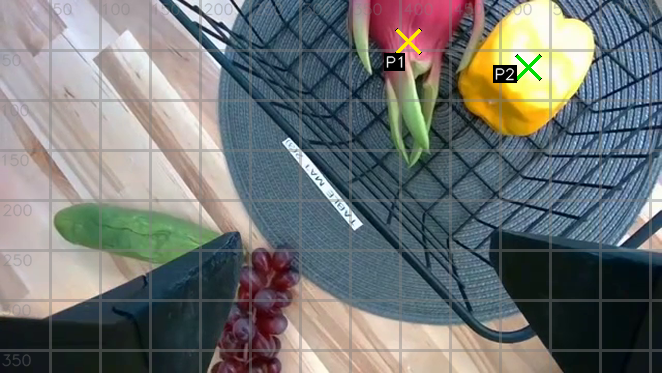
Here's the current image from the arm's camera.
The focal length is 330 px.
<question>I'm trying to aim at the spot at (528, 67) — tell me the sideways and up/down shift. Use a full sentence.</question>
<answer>To face the spot at (528, 67) head-on, the hand should translate 4.4 inches to the right and 2.1 inches up.</answer>
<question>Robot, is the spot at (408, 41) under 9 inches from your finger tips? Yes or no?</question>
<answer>yes</answer>
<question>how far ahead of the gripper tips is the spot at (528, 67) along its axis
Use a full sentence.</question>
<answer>Along the gripper's pointing direction, the spot at (528, 67) lies ahead of the fingertips by 5.1 inches.</answer>
